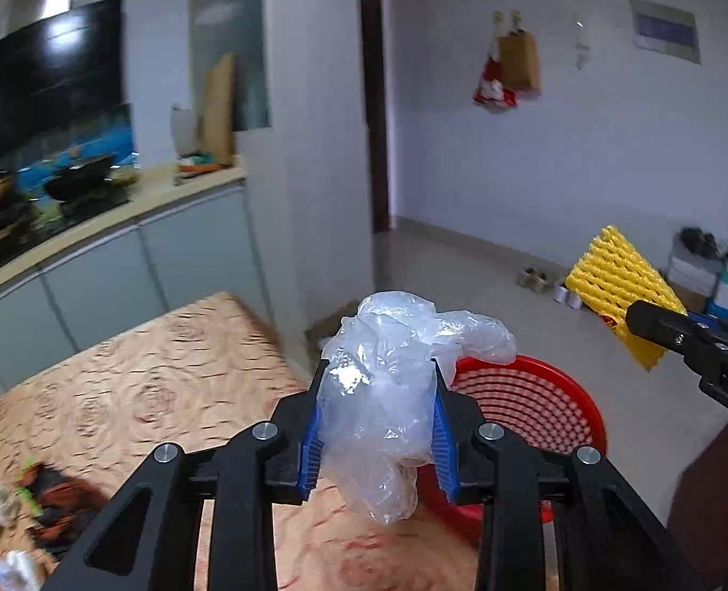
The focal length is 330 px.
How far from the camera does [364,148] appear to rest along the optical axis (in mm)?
987

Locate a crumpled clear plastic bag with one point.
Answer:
(392, 378)

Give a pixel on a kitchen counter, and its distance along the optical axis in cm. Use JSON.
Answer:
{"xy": [110, 217], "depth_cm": 74.0}

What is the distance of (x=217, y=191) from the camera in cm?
97.2

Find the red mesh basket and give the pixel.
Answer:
(541, 411)

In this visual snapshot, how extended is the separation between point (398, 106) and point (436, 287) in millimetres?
1335

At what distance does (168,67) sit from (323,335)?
138.7 centimetres

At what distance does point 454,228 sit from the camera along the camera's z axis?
220.3cm

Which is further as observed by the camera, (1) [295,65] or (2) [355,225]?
(2) [355,225]

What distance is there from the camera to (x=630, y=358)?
112.8 cm

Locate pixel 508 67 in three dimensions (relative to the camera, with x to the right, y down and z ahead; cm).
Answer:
(76.1, -122.2, 132.6)

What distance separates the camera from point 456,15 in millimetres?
1402

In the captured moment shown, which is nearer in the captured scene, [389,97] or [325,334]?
[325,334]

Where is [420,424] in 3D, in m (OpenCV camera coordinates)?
(0.019, 0.045, 0.107)

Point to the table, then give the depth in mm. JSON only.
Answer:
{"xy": [151, 389], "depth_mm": 325}

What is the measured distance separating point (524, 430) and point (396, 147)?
2251 mm

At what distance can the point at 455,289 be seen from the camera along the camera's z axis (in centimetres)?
174.6

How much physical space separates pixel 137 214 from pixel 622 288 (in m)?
1.083

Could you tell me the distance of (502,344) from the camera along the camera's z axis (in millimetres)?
139

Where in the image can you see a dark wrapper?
(54, 501)

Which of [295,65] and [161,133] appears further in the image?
[161,133]

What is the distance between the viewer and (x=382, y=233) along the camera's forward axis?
2.475 metres
